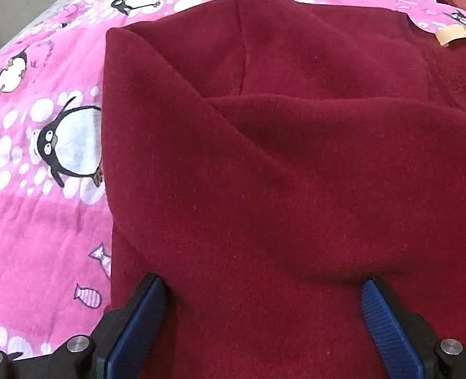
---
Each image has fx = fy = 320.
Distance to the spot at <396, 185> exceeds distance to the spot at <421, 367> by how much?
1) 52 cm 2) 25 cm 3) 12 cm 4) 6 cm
4
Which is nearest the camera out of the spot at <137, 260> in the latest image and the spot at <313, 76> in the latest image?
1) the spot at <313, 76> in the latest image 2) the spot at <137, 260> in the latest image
2
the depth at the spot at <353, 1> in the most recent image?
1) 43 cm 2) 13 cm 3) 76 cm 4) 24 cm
4
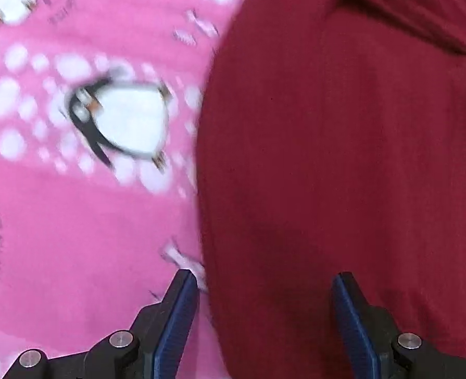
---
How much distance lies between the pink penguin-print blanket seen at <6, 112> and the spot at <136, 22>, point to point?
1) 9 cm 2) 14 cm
1
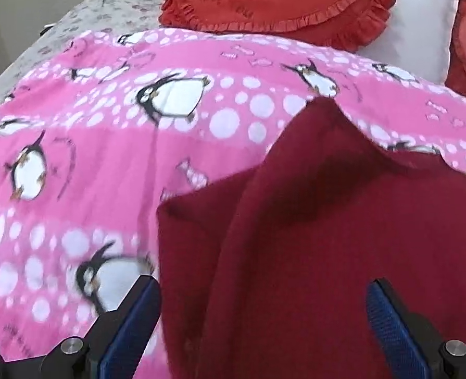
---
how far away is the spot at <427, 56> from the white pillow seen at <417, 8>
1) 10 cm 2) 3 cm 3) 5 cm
1
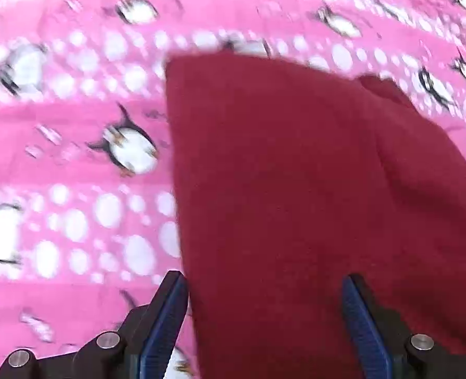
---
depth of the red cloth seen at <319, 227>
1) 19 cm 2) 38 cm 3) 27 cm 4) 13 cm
4
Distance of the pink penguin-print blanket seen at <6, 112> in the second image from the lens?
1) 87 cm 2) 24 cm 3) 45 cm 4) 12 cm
4
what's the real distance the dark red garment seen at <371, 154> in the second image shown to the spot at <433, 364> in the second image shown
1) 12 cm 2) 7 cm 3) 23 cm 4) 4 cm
1
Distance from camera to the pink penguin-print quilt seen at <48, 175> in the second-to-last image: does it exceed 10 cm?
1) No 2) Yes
2
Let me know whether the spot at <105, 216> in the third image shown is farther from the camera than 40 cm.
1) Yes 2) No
2
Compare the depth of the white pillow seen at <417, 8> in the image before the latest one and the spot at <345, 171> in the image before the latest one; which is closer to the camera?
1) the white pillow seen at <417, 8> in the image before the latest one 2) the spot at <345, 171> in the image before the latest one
2
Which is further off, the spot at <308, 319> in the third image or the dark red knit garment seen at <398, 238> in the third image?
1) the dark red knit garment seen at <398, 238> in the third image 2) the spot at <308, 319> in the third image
1
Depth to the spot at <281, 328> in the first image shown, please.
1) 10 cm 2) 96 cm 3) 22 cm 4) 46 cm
1
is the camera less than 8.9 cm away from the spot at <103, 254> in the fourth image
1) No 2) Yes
1
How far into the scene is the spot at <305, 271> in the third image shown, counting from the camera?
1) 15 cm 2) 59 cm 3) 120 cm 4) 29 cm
1
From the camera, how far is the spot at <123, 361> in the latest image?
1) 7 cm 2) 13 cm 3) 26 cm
1
